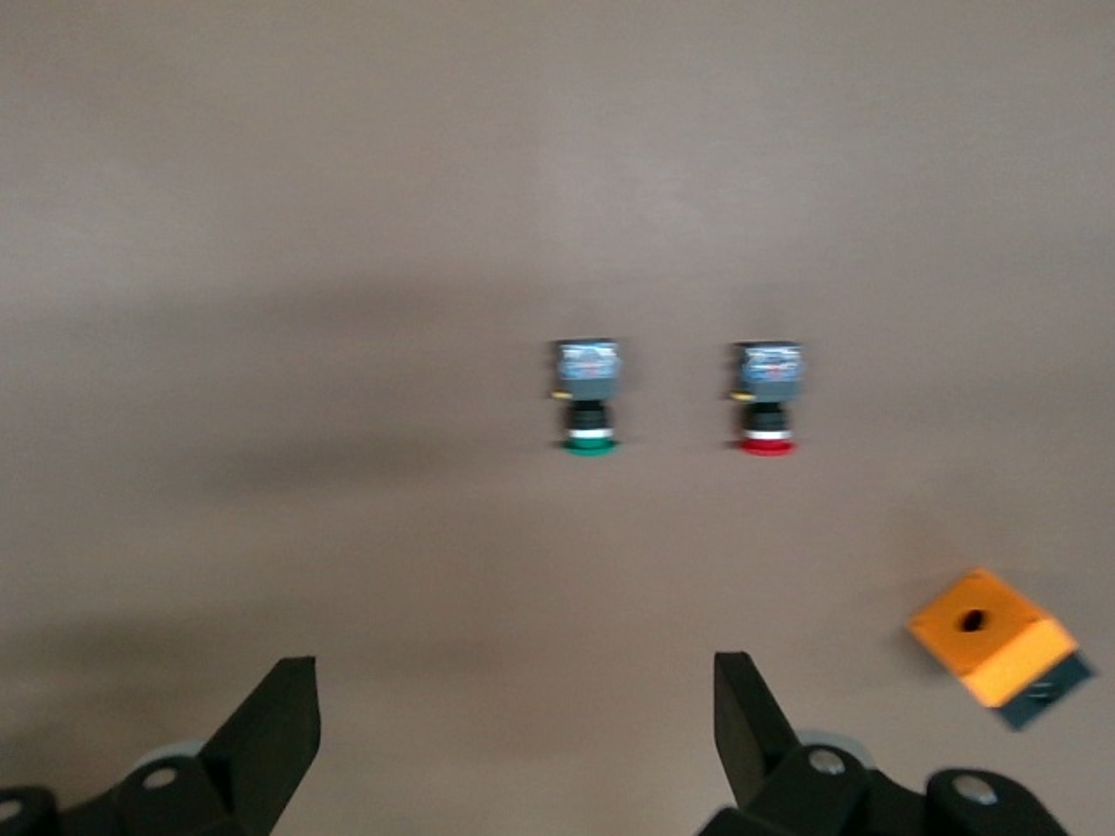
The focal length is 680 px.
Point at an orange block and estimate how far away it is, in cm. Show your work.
Location: (992, 638)
Endpoints: (953, 674), (1029, 600)
Apparent size = √((1029 - 953)² + (674 - 600)²) = 106 px
Physical size ≈ 7.5 cm
Depth = focal length × physical size / apparent size = 680 × 7.5 / 106 = 48.1 cm
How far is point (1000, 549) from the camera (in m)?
0.53
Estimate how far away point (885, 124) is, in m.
0.44
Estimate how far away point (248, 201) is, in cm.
43.4
